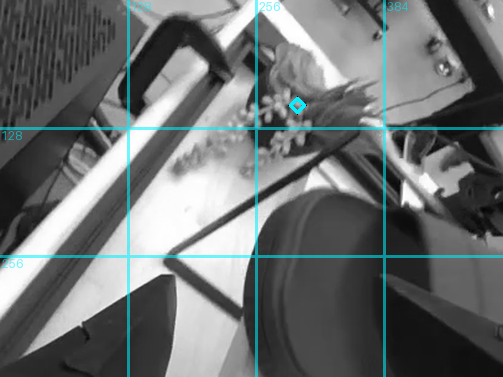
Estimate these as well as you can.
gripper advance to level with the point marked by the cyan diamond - 11.4 inches
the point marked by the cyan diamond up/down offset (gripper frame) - 1.3 inches up
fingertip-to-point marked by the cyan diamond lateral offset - 1.5 inches to the right
